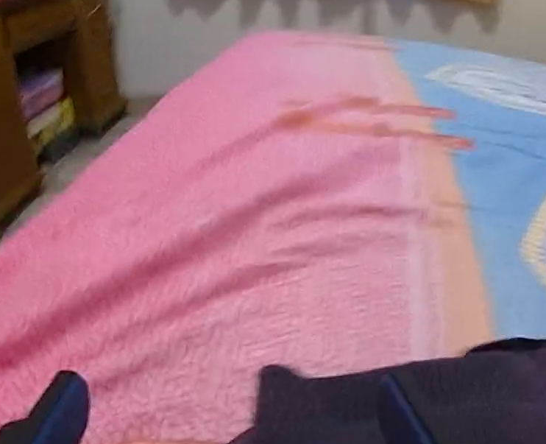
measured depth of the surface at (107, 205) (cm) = 35.8
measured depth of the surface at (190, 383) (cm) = 22.2
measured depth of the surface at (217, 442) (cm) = 19.5
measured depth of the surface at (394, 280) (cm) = 29.7
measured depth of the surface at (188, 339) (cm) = 24.5
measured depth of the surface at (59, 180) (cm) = 154.4
